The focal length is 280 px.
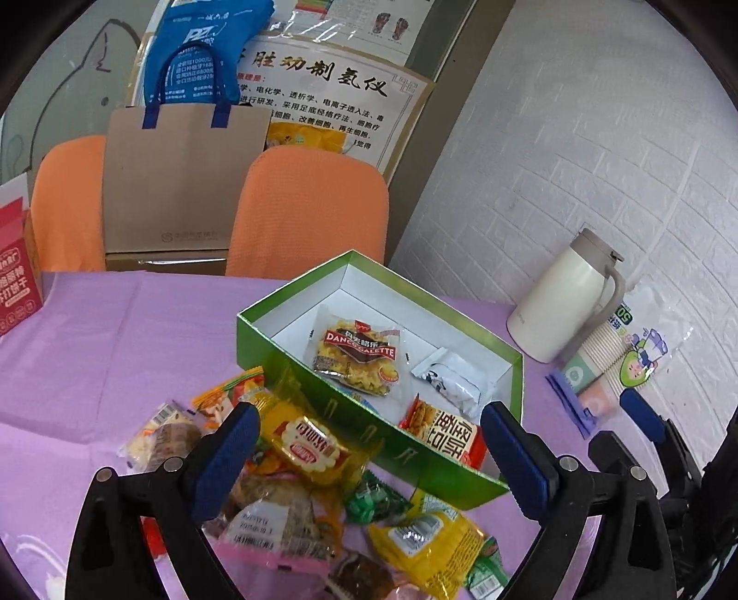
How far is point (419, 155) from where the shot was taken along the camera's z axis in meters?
0.87

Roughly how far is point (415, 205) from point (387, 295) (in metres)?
0.77

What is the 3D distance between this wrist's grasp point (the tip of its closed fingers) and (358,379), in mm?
151

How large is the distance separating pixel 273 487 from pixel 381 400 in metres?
0.17

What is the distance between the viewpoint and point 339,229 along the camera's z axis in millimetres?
629

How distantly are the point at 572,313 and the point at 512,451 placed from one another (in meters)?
0.45

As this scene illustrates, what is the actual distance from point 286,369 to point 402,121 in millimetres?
921

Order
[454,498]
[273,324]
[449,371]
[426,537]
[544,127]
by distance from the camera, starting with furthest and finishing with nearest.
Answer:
1. [544,127]
2. [449,371]
3. [273,324]
4. [454,498]
5. [426,537]

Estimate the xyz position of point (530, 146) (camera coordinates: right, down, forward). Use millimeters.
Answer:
(415, -461, 543)

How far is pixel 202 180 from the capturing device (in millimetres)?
520

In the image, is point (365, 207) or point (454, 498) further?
point (365, 207)

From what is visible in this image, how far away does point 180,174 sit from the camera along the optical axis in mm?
481

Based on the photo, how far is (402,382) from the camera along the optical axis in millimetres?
319

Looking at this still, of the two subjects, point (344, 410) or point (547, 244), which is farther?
point (547, 244)

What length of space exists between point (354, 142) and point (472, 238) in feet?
1.63

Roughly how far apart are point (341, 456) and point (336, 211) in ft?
1.82

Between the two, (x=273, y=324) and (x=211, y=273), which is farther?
(x=211, y=273)

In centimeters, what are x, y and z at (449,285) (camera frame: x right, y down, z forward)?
(24.4, -11.9, 85.4)

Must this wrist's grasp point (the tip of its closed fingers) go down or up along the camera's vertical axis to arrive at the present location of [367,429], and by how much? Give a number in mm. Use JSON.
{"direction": "down", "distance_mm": 48}

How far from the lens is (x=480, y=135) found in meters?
0.69

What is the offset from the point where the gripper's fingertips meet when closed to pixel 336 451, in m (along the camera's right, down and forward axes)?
(-0.023, 0.052, 0.050)

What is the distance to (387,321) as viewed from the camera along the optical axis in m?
0.41

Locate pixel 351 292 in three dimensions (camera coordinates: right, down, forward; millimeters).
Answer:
(-28, -46, 417)

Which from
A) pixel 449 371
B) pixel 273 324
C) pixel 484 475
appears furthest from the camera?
pixel 449 371

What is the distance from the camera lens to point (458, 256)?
2.687 ft

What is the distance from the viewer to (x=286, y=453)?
0.579 ft

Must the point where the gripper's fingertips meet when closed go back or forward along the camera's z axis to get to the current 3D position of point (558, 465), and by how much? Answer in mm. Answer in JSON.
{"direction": "back", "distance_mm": 66}
